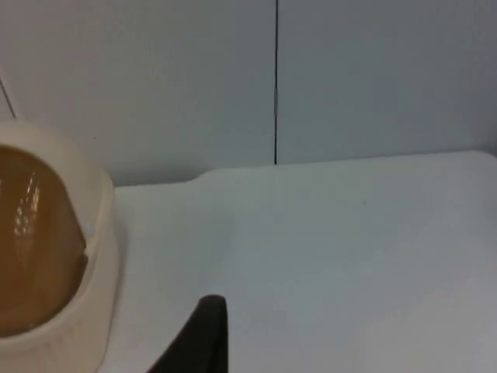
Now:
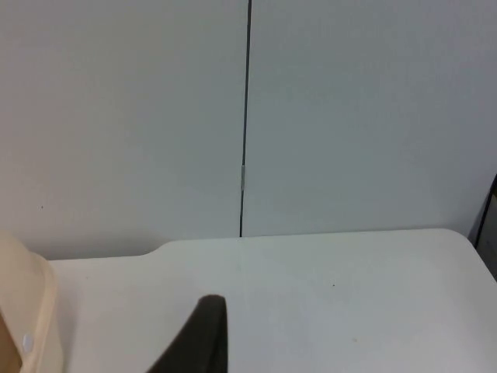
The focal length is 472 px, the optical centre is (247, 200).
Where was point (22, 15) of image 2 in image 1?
out of view
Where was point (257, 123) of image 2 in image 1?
[288, 43]
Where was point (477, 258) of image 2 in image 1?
out of view
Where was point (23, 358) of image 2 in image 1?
[86, 240]
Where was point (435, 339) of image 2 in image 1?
[465, 245]
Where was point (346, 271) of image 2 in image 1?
[378, 191]
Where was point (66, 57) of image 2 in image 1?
out of view
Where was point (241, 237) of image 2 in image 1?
[275, 164]
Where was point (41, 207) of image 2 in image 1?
[93, 137]
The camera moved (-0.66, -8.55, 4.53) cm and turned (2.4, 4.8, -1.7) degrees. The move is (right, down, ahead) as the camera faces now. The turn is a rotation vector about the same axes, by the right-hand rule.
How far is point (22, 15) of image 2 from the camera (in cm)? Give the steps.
Same point in image 1: out of view, so can't triangulate
Estimated depth ≈ 50.7 cm
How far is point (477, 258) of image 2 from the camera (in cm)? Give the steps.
Same point in image 1: out of view, so can't triangulate
Estimated depth ≈ 75.2 cm
